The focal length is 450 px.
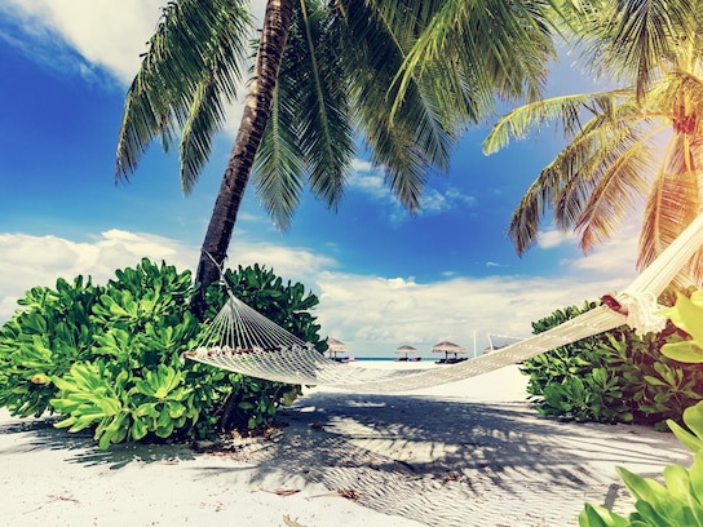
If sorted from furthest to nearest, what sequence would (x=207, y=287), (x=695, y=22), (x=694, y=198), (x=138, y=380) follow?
(x=694, y=198), (x=695, y=22), (x=207, y=287), (x=138, y=380)

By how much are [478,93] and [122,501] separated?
354 cm

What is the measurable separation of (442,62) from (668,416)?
9.63ft

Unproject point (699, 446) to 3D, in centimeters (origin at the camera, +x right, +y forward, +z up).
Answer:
(25, 33, -13)

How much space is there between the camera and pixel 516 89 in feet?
10.6

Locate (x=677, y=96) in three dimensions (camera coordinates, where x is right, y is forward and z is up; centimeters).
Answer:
(370, 515, 190)

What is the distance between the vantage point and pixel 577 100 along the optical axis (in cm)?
551

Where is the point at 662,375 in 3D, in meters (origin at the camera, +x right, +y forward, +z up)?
(2.04, 2.97, -0.73)

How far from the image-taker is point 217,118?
4888mm

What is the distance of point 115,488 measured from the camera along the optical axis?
1.88m

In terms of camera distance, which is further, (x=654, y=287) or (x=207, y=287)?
(x=207, y=287)

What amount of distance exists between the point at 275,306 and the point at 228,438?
884 millimetres

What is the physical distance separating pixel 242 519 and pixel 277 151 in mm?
4396

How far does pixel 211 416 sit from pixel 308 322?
2.95 ft

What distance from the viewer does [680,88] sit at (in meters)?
4.97

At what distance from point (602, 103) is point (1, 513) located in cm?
640

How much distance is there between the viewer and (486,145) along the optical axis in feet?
20.8

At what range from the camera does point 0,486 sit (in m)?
1.88

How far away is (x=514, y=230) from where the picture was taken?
6.43m

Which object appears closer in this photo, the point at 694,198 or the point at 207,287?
the point at 207,287

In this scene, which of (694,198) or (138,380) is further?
(694,198)

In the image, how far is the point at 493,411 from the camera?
13.0 ft

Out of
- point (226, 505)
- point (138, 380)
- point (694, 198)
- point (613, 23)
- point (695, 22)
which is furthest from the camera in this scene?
point (694, 198)
